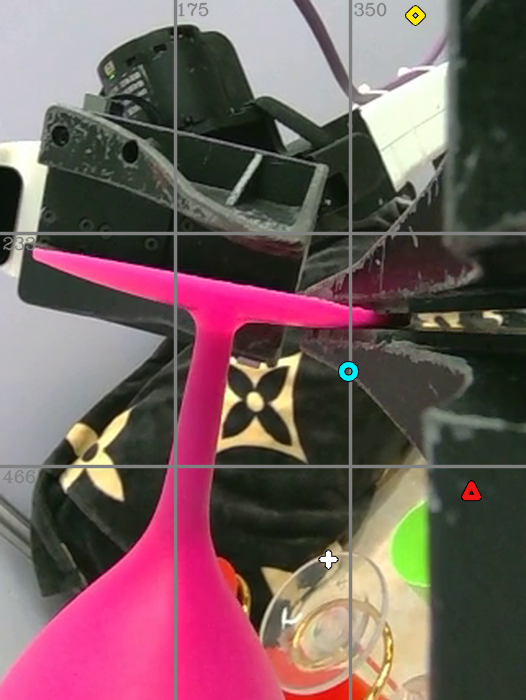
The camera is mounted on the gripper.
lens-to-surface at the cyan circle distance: 4.5 in.
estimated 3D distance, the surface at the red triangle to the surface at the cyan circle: 3.2 in.
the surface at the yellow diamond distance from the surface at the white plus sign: 32.1 in.
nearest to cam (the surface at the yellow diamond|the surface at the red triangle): The surface at the red triangle.
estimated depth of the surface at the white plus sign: 12.9 in.
